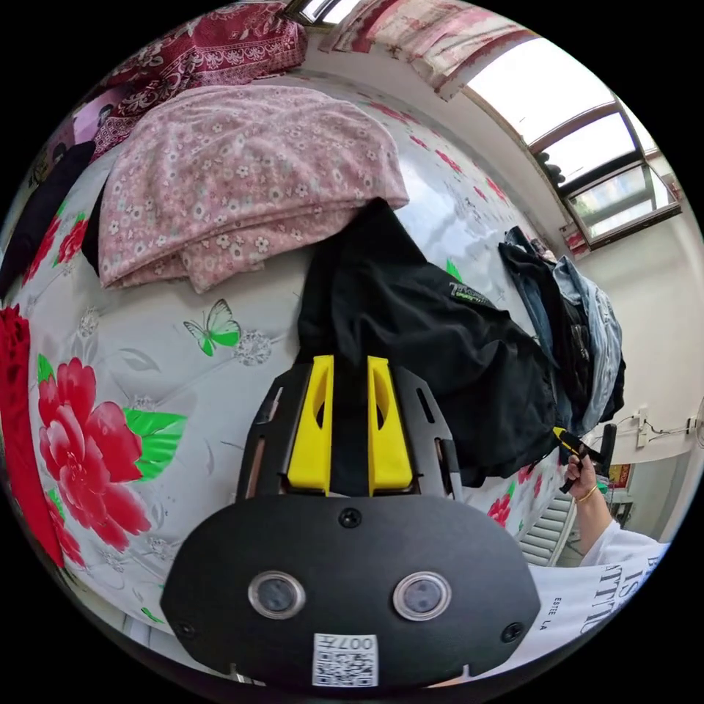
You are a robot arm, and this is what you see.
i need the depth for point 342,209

6.8 inches.

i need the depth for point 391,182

6.9 inches.

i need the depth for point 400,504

1.9 inches.

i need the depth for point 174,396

5.3 inches.

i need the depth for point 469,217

17.9 inches.

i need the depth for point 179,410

5.3 inches.

